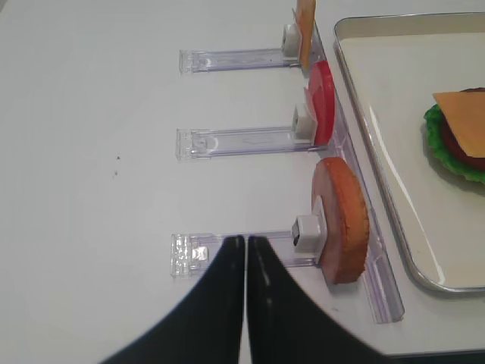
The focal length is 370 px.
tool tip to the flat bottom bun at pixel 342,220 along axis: 120mm.
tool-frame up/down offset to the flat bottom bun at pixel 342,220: Down: 58mm.
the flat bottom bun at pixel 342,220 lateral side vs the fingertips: Right.
